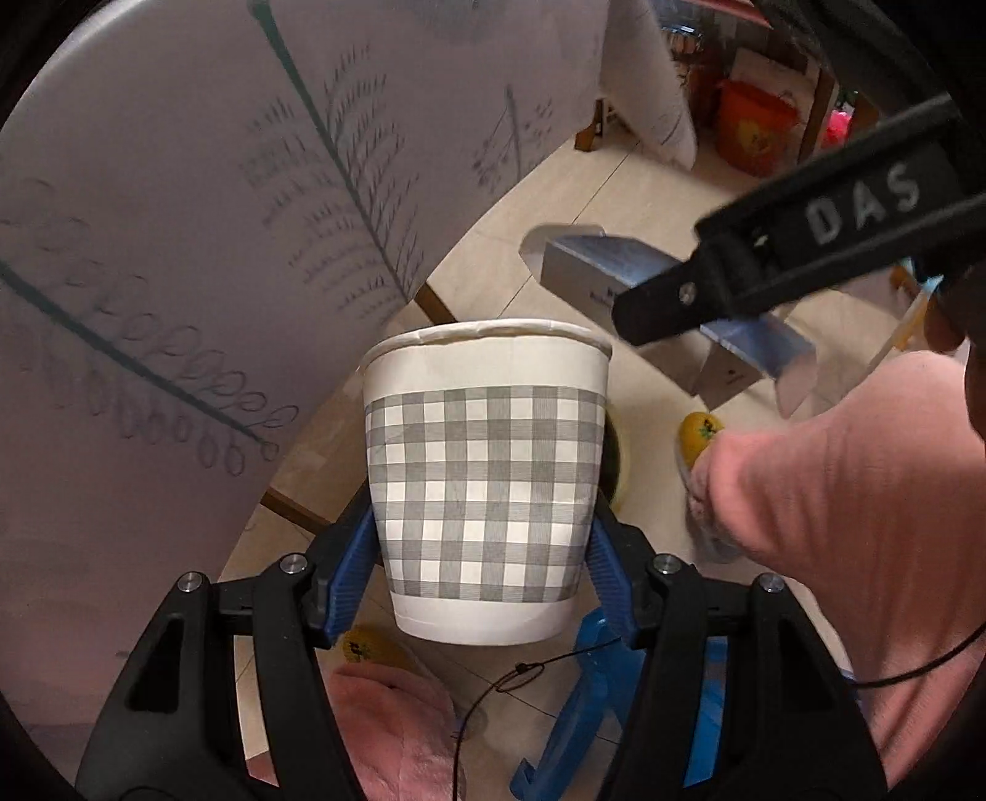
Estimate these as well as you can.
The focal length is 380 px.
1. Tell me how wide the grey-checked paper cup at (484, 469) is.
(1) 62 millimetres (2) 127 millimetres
1
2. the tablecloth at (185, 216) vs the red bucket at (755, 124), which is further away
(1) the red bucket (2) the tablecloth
1
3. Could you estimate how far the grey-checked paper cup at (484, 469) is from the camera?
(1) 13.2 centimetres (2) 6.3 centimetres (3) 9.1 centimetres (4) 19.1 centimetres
3
